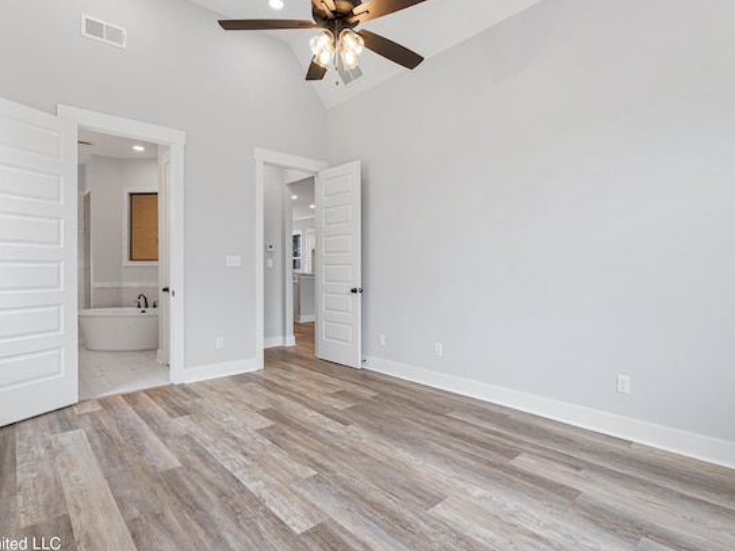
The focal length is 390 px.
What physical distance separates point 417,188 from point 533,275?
1556 mm

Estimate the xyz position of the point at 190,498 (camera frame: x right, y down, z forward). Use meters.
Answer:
(-0.90, 1.13, 1.99)

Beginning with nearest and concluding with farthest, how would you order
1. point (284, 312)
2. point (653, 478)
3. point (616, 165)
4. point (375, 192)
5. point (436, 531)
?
point (436, 531) → point (653, 478) → point (616, 165) → point (375, 192) → point (284, 312)

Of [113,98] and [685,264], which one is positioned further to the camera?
[113,98]

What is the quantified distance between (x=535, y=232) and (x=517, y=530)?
2.21m

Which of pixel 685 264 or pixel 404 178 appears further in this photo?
pixel 404 178

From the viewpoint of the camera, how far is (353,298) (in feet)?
15.1

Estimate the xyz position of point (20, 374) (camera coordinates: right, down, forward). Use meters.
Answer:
(-2.62, 0.75, 3.00)

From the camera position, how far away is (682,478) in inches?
86.2

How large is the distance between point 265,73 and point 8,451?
13.8 ft

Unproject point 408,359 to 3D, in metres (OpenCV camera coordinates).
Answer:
(0.45, 0.91, 4.24)

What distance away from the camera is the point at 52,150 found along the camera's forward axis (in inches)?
125

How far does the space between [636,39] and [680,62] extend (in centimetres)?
34

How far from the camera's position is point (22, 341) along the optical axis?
300cm

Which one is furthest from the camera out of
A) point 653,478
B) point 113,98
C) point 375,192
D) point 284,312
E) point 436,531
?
point 284,312

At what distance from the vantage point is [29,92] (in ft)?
10.6

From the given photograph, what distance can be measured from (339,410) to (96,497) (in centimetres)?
167

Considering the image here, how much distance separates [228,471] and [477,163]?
3.12 meters

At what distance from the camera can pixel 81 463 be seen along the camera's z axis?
2357 millimetres

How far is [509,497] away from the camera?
2.00 m

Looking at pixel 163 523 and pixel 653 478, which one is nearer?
pixel 163 523

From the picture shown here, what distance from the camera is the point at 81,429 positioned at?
285 cm

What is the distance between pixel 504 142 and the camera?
3.39 metres
